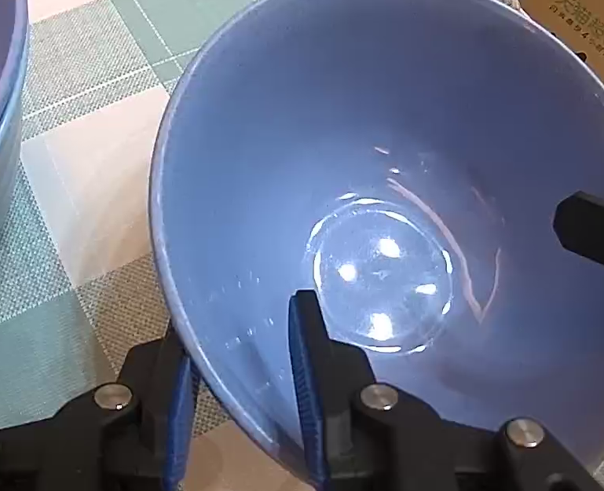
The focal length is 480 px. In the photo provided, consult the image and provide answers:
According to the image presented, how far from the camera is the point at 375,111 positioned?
0.211 metres

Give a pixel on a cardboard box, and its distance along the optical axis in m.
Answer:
(598, 16), 1.063 m

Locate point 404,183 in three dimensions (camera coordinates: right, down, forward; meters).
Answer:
(0.048, -0.028, 0.223)

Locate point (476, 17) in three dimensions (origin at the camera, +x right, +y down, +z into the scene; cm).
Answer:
(8.0, -9.8, 18.8)

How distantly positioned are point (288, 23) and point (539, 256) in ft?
0.497

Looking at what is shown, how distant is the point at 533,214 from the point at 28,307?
0.251 meters

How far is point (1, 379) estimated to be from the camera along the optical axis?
0.198m

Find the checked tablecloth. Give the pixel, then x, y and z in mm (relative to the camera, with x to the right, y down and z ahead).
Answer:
[118, 1], at (-130, -173, 295)

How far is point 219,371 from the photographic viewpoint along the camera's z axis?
0.112m

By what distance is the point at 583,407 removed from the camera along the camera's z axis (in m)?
0.157

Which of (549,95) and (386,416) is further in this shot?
(549,95)

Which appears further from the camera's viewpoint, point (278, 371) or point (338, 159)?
point (338, 159)

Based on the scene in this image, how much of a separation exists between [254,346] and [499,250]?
131 mm

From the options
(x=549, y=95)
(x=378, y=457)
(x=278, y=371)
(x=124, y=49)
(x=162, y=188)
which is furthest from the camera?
(x=124, y=49)

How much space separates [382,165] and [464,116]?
0.152 ft

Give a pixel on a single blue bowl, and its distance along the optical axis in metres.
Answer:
(378, 158), 0.219 metres

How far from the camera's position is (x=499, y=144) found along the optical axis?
8.39 inches

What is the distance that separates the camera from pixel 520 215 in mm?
214

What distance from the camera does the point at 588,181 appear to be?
0.192m

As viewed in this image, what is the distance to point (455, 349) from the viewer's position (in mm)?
205
